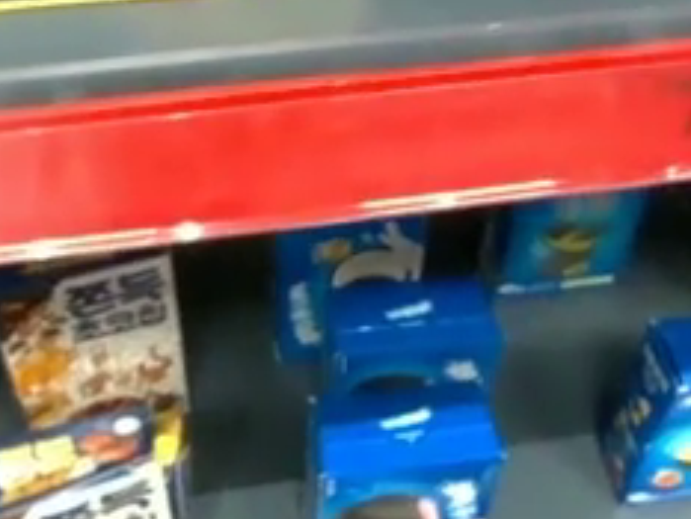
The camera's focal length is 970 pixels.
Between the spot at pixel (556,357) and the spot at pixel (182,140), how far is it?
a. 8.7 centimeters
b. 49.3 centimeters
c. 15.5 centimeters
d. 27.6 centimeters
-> b
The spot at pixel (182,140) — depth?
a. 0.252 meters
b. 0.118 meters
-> a
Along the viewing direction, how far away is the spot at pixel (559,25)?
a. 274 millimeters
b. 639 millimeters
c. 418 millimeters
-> a
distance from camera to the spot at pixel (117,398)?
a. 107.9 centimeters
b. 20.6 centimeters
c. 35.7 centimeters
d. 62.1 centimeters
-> d
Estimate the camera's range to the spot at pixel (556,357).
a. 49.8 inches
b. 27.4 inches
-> b
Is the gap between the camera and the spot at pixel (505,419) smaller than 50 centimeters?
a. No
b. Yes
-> a
